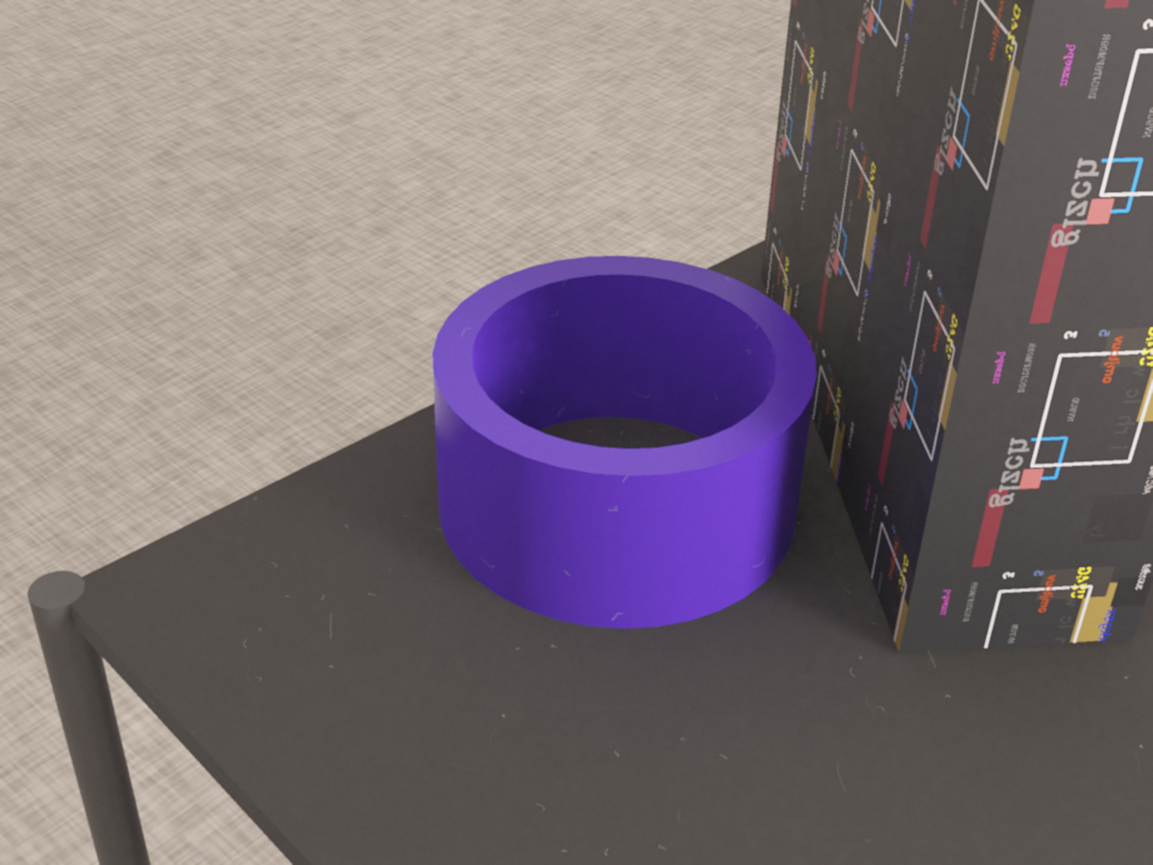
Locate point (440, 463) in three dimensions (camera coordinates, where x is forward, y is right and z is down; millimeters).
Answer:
(392, -34, 8)

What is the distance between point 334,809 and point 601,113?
3.386 feet

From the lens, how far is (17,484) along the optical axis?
905 mm

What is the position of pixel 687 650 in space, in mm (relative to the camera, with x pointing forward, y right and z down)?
(374, 27, 52)

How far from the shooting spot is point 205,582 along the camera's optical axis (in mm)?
390

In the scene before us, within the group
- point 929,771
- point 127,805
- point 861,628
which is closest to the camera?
point 929,771

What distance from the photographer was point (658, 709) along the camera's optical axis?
35.9 cm

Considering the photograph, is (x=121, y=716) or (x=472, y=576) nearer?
(x=472, y=576)

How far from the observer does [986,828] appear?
33.4 centimetres

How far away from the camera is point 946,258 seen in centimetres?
32.7

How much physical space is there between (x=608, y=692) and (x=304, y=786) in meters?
0.073

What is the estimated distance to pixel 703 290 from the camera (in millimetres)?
413

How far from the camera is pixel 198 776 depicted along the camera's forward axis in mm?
738

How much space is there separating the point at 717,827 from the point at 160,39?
1226mm

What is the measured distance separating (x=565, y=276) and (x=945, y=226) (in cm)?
12.1

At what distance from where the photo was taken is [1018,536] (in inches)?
13.95

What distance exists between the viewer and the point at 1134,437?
0.340 metres

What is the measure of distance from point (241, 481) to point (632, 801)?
61.2 centimetres

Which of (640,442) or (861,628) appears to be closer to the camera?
(861,628)

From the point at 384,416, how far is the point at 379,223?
0.782 ft

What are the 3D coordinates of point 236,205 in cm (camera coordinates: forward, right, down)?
(116.9, -25.5, -17.1)

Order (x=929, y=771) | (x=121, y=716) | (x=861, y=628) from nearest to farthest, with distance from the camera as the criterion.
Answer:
(x=929, y=771), (x=861, y=628), (x=121, y=716)

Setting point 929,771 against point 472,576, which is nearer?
point 929,771
